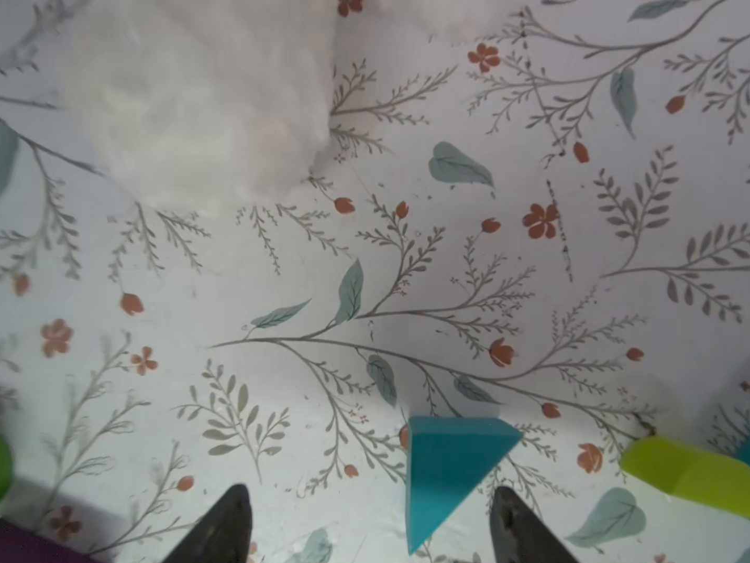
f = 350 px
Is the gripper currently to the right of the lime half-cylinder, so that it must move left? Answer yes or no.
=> No
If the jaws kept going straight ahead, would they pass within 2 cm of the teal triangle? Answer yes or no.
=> No
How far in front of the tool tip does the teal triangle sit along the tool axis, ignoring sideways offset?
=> Approx. 2.9 cm
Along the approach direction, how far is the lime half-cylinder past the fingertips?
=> Approx. 2.4 cm
